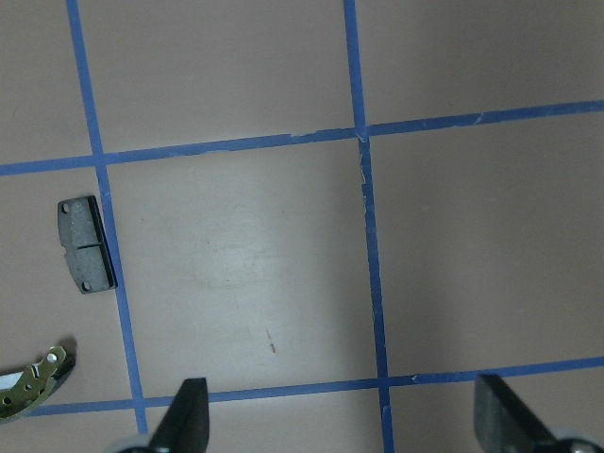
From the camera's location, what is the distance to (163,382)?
0.43 meters

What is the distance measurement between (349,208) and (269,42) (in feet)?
0.53

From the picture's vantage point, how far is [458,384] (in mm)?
423

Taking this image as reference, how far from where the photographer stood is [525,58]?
0.38 meters

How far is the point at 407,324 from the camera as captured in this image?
416 millimetres

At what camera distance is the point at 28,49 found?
39.0 cm

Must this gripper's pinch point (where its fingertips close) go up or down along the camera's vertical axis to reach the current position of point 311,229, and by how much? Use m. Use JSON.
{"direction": "up", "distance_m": 0.056}

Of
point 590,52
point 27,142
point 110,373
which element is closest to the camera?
point 590,52

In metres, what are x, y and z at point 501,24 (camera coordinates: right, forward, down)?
(0.170, 0.376, -0.176)

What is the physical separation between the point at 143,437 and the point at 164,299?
146 mm

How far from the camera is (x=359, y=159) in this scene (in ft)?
1.30

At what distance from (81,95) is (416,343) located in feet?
1.26

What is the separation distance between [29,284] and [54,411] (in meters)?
0.13

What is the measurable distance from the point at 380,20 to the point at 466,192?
0.17 metres

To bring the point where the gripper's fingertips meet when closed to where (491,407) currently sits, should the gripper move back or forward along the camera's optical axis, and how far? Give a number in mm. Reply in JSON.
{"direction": "back", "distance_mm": 28}

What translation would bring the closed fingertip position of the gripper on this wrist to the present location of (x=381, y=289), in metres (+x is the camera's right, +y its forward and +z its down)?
(0.060, 0.252, 0.000)

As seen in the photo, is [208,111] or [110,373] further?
[110,373]

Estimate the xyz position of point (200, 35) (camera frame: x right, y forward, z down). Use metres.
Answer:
(-0.091, 0.385, -0.170)

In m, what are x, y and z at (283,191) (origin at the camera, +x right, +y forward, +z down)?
(-0.019, 0.402, -0.034)

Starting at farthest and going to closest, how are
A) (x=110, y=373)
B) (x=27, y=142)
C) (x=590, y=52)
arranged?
(x=110, y=373) → (x=27, y=142) → (x=590, y=52)

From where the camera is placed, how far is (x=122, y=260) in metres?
0.41

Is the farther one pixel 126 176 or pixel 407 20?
pixel 126 176

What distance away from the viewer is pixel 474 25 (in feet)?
1.24

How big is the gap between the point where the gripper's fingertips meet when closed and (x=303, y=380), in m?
0.28

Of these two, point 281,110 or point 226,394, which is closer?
point 281,110

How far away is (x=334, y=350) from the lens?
0.42 meters

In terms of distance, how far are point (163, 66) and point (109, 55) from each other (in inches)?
1.93
